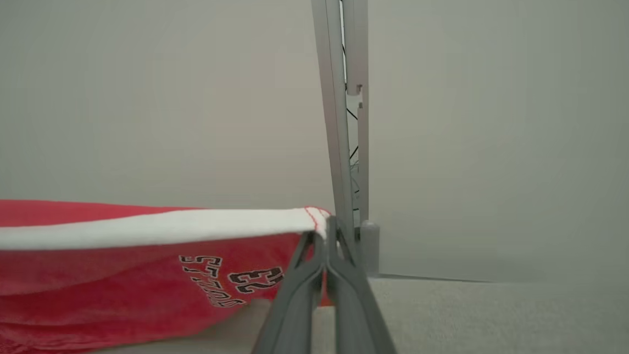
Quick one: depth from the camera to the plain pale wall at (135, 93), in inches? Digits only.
20.3
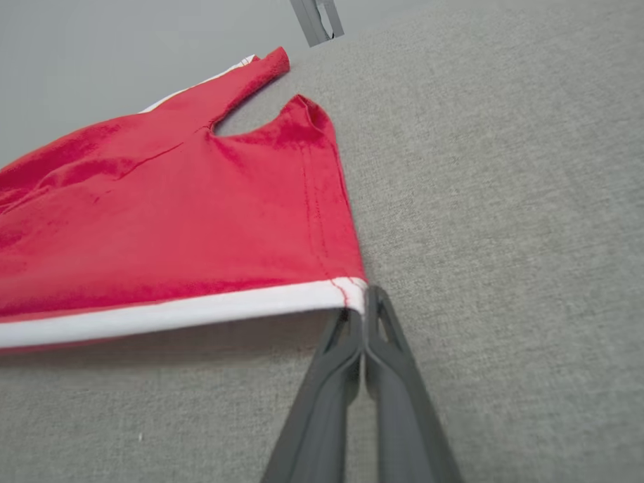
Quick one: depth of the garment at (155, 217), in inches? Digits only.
7.7
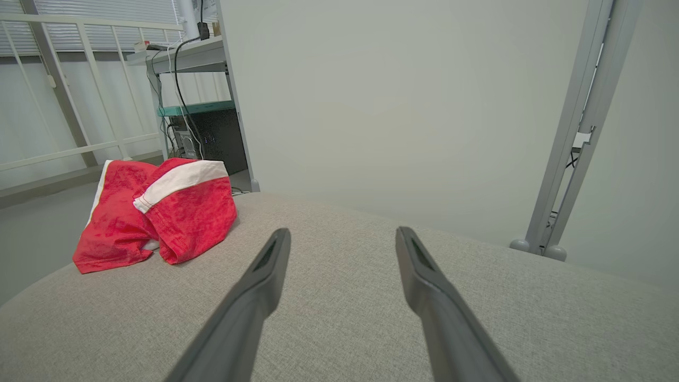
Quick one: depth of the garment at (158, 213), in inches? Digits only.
14.6
